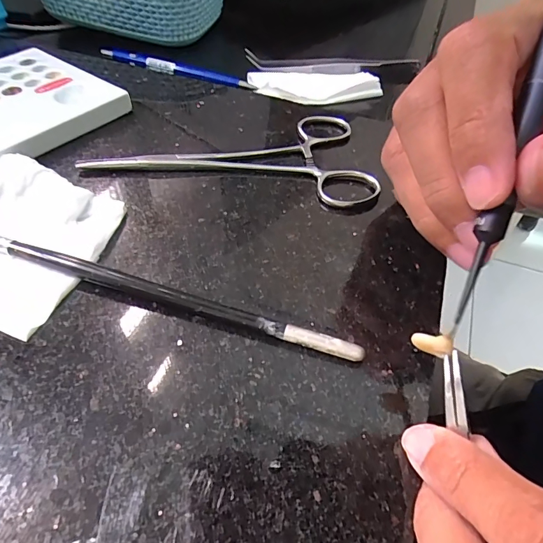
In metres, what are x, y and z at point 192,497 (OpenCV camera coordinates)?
(-0.022, 0.063, 0.113)

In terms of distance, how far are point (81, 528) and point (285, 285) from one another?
0.331 feet

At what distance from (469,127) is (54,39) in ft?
1.358

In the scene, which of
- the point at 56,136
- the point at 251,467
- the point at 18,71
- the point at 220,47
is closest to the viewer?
the point at 251,467

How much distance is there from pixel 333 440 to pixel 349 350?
30mm

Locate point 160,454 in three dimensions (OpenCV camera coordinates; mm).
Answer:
(-33, 54, 120)

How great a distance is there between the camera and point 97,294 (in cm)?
15.6

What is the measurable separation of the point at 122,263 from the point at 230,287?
46mm

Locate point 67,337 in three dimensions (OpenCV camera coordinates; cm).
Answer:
(-7.2, 2.3, 14.4)

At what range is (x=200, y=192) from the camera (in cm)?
19.9

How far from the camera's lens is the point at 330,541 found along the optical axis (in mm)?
108

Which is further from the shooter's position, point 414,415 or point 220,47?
point 220,47

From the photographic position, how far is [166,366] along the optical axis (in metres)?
0.139

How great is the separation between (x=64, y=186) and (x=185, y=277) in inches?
2.96

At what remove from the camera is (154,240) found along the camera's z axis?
177 millimetres

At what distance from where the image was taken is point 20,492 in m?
0.112

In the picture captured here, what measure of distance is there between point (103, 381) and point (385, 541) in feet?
0.317

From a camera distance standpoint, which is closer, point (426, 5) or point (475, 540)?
point (475, 540)

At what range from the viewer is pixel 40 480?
11.4cm

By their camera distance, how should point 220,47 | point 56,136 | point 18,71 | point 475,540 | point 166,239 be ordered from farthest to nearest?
point 220,47 > point 18,71 > point 56,136 > point 166,239 > point 475,540

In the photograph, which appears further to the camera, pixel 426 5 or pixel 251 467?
pixel 426 5

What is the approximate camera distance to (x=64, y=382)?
0.436 ft

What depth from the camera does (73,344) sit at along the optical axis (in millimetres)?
142
